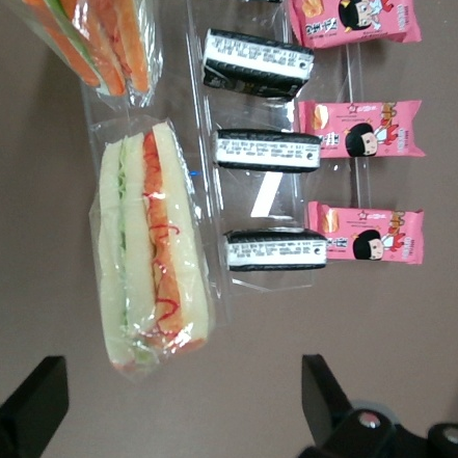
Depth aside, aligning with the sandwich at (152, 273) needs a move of 2.0 centimeters to the left and 2.3 centimeters up.
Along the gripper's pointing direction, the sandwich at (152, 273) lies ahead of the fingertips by 4.2 centimeters.
